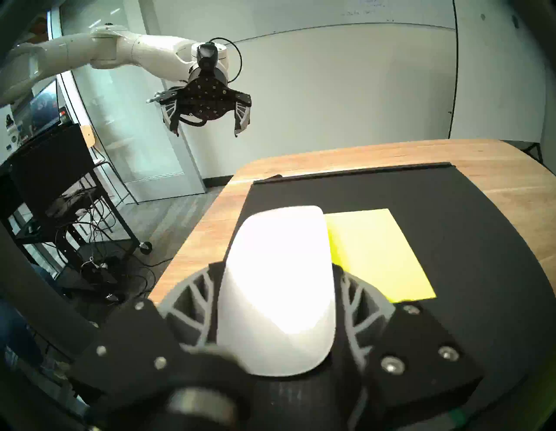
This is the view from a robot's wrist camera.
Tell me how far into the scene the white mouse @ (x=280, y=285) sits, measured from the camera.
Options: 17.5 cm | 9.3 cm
9.3 cm

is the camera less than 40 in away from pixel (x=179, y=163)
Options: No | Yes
No

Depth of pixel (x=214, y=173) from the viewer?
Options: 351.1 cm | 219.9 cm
219.9 cm

